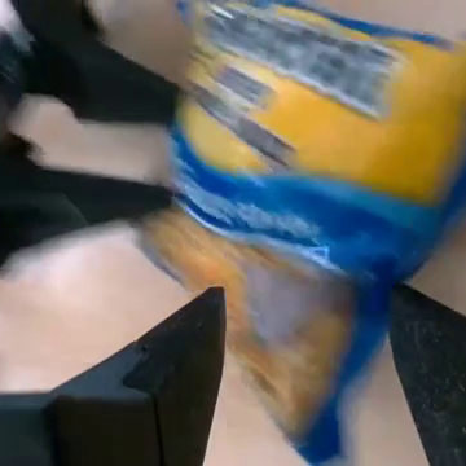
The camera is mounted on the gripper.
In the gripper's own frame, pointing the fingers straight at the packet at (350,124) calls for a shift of 0.4 in right and 1.8 in up.
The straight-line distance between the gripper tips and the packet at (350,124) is 1.8 in.
